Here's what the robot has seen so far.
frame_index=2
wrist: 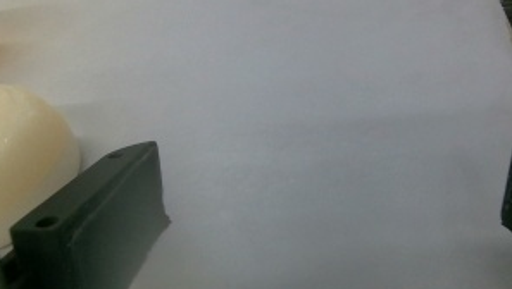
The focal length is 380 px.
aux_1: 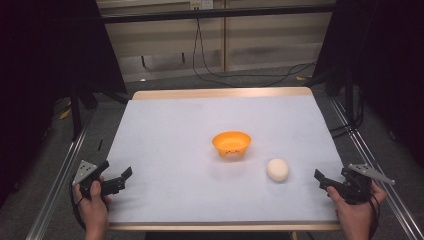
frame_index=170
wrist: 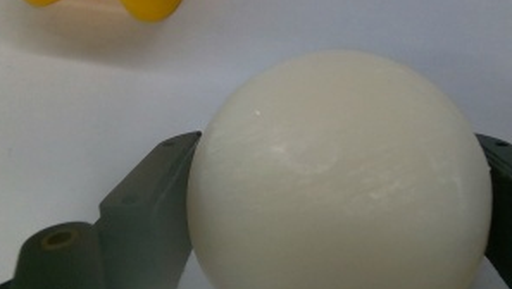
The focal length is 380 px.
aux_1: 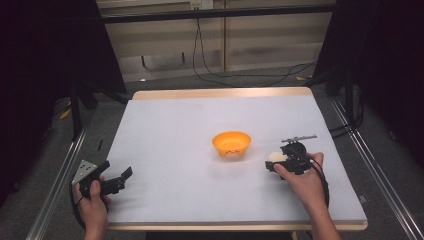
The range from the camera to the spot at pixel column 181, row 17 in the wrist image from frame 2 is 24.0 cm.
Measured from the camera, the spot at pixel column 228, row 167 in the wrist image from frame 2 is 15.5 cm away.
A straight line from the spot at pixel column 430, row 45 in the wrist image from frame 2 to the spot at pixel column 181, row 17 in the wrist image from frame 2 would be 15.1 cm long.
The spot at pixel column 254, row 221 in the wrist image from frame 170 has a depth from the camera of 6.8 cm.
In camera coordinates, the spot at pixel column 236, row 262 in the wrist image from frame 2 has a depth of 12.9 cm.
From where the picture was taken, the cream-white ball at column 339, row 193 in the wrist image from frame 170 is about 6.4 cm away.
